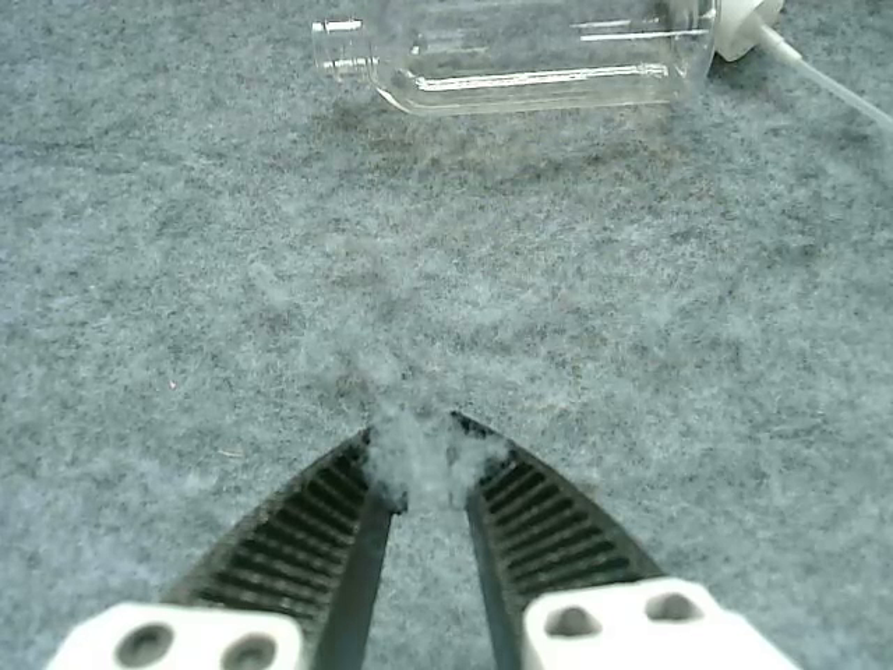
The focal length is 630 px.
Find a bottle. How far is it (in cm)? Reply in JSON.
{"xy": [438, 56], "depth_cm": 20.9}
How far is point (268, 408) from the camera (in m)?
0.170
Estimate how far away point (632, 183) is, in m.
0.191
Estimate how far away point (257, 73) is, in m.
0.211
